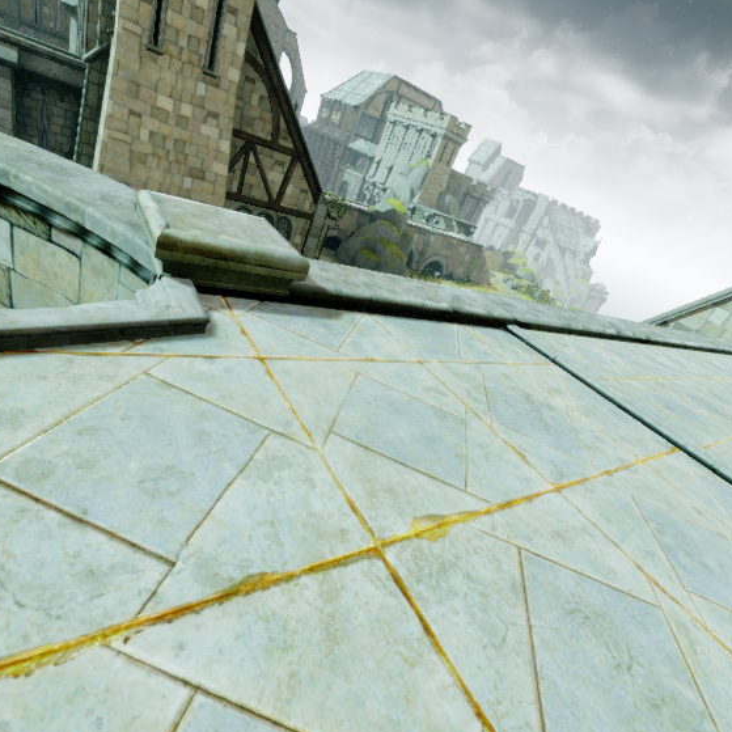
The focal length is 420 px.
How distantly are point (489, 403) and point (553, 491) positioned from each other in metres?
0.78

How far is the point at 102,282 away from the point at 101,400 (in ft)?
6.98

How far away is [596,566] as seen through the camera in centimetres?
184

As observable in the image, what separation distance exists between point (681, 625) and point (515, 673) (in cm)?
94

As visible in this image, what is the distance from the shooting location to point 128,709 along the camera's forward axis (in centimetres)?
89

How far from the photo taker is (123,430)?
1.53 m

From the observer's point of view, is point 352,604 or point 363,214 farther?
point 363,214

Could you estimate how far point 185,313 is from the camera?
87.1 inches

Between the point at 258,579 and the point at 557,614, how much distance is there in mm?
1083

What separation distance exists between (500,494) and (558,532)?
0.29 m

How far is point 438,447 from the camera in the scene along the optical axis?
219 cm

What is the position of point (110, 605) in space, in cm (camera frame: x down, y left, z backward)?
(60, 64, -104)

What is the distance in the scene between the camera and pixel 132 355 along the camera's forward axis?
1915mm

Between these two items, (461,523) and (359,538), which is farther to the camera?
(461,523)

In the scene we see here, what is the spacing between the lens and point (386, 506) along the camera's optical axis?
169cm

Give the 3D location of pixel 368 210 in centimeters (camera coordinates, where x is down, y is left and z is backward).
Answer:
(-1567, -23, -4187)

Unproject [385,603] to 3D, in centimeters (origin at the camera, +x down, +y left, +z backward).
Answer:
(74, -6, -132)

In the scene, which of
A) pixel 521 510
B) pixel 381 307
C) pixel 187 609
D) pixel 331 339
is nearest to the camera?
pixel 187 609

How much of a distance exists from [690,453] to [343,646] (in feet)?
11.3

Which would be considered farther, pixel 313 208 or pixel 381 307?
pixel 313 208

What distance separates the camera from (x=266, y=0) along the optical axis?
54.5 m

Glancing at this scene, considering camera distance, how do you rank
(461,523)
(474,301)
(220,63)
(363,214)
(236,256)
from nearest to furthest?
(461,523), (236,256), (474,301), (220,63), (363,214)

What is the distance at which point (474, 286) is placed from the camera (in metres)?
53.8
